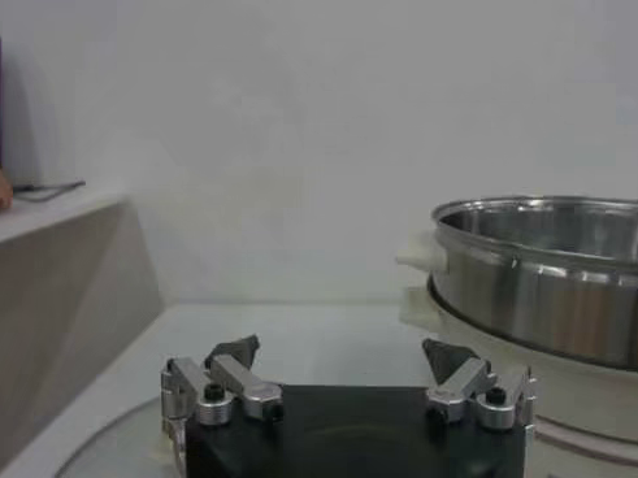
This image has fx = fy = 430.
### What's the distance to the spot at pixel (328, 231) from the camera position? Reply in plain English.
In camera coordinates, the spot at pixel (328, 231) has a depth of 0.727 meters.

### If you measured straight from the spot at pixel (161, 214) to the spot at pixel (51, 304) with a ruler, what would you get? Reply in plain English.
In the real scene, the spot at pixel (161, 214) and the spot at pixel (51, 304) are separated by 0.298 meters, point to point.

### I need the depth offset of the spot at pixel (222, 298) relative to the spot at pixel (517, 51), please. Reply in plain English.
The depth gap between the spot at pixel (517, 51) and the farther spot at pixel (222, 298) is 0.166 meters.

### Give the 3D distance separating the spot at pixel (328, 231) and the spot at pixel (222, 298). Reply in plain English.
The estimated distance from the spot at pixel (222, 298) to the spot at pixel (328, 231) is 0.232 meters.

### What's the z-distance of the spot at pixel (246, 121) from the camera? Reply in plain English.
From the viewpoint of this photo, the spot at pixel (246, 121) is 0.690 meters away.

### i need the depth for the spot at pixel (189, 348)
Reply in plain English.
The estimated depth of the spot at pixel (189, 348) from the camera is 0.636 meters.

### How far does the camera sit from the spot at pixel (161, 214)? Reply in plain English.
The depth at the spot at pixel (161, 214) is 0.750 meters.

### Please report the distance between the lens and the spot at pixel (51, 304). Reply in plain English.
Measured from the camera, the spot at pixel (51, 304) is 0.819 meters away.

